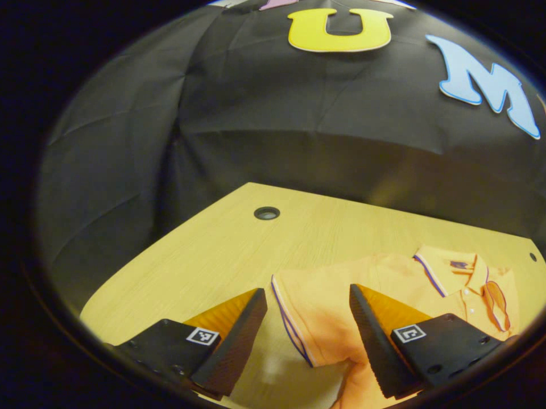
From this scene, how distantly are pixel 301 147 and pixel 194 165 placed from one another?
413 millimetres

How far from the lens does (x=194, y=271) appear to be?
0.231m

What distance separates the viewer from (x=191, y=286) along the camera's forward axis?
205mm

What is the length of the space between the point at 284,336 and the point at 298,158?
40.5 centimetres

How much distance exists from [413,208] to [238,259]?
1.298 ft

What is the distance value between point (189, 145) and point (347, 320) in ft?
2.311

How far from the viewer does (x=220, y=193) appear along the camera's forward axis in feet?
2.012

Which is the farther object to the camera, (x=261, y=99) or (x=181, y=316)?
(x=261, y=99)

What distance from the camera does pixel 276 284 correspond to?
0.680 feet

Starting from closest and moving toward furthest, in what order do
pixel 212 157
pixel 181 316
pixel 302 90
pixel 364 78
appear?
pixel 181 316 < pixel 364 78 < pixel 302 90 < pixel 212 157

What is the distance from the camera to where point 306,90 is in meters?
0.344

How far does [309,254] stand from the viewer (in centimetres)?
25.4

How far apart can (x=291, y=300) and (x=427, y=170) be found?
1.292 feet

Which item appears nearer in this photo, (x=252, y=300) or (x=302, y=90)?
(x=252, y=300)

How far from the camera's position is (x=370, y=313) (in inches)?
3.21

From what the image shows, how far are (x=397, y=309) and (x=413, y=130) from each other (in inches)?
15.18

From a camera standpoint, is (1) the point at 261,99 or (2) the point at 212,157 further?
(2) the point at 212,157

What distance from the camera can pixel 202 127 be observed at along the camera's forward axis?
530 millimetres

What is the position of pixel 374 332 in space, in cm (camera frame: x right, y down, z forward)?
(4.9, 7.7, 6.1)

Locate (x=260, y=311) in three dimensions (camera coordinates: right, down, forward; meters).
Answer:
(-0.014, 0.095, 0.121)

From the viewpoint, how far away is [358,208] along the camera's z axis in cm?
36.8

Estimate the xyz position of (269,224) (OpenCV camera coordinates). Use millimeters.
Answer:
(-7, 42, 330)

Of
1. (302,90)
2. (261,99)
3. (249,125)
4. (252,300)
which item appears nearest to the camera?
(252,300)
